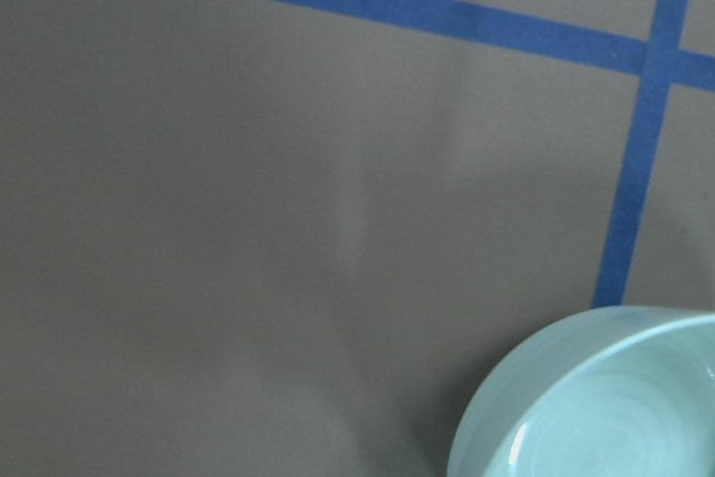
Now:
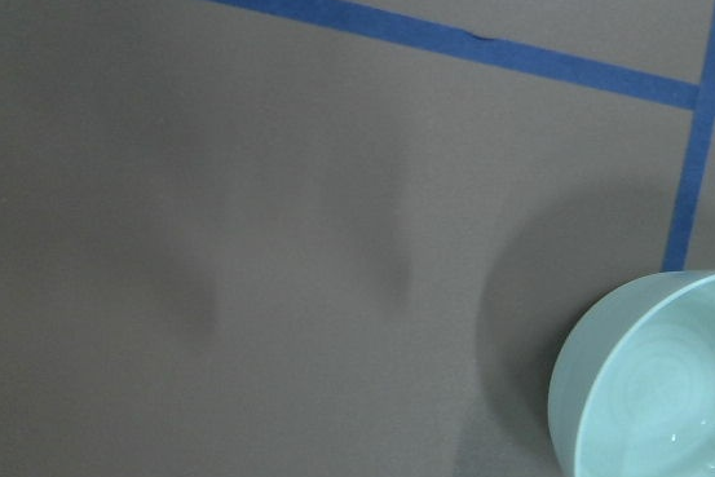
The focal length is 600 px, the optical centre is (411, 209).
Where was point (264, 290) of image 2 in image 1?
[58, 318]
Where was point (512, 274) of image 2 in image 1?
[397, 294]
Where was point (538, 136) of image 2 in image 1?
[425, 112]
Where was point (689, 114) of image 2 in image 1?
[635, 80]
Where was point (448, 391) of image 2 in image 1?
[315, 444]
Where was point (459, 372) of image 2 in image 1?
[330, 421]
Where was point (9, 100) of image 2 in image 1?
out of view
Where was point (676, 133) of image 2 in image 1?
[617, 107]
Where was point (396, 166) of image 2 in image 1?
[229, 154]
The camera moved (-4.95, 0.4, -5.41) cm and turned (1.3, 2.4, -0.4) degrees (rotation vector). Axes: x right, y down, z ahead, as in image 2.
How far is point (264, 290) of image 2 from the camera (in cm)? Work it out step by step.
In image 1: (58, 318)
Lens distortion: small
With the camera's turn undone = (58, 318) rotated by (-1.3, -2.4, 0.4) degrees = (21, 333)
Shift in x = 21 - 264 = -243 px
Pixels from centre = 21 - 411 = -390 px
Depth = (focal length × move right - pixels from centre × move ahead) / shift = (600 × (-4.95) - (-390) × (-5.41)) / (-243) = (-2970 - 2109.9) / (-243) = -5079.9 / (-243) = 20.9 cm
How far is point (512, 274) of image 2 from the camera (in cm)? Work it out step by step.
In image 1: (397, 294)
Lens distortion: small
With the camera's turn undone = (397, 294) rotated by (-1.3, -2.4, 0.4) degrees = (371, 308)
Shift in x = 371 - 512 = -141 px
Pixels from centre = 371 - 411 = -40 px
Depth = (focal length × move right - pixels from centre × move ahead) / shift = (600 × (-4.95) - (-40) × (-5.41)) / (-141) = (-2970 - 216.4) / (-141) = -3186.4 / (-141) = 22.6 cm
